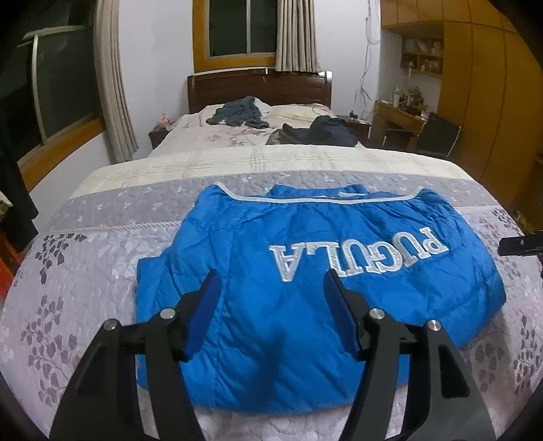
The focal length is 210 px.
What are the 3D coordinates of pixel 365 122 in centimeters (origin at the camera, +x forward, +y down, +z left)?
(226.3, -129.1, -118.2)

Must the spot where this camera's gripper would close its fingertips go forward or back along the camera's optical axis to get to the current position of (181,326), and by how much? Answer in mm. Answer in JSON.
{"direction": "back", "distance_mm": 61}

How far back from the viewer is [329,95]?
2.20 metres

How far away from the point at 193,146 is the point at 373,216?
1510 mm

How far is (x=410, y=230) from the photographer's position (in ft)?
0.76

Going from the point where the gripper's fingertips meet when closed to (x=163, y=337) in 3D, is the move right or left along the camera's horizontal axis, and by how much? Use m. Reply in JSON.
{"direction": "left", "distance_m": 0.040}

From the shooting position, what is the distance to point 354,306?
3.10 inches

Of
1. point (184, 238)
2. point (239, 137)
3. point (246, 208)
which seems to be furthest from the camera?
point (239, 137)

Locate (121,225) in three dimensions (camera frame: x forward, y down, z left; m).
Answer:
(0.312, 0.004, 0.282)

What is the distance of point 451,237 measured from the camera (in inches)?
8.25

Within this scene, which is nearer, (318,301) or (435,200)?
(318,301)

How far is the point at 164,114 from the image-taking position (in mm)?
2230

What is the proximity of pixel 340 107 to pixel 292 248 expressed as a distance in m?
2.81

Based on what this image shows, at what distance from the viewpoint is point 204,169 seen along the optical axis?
1.527 ft

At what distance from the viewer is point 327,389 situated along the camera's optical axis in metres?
0.11

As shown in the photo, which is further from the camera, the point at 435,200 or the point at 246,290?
the point at 435,200

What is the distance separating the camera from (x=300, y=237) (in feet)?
0.76

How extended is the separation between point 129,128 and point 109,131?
238 mm

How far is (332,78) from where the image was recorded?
2.11 meters

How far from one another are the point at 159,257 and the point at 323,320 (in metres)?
0.18

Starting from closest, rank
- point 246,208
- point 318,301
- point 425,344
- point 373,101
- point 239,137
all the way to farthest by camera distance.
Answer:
point 425,344
point 318,301
point 246,208
point 239,137
point 373,101

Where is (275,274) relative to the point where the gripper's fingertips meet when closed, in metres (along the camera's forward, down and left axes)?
(0.063, 0.014, -0.002)

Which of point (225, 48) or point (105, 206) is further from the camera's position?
point (225, 48)

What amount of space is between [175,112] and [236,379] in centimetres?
294.1

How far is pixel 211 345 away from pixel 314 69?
108.06 inches

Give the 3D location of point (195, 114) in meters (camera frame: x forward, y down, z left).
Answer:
(2.029, -1.237, 0.884)

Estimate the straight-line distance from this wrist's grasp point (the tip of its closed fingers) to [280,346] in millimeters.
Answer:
61
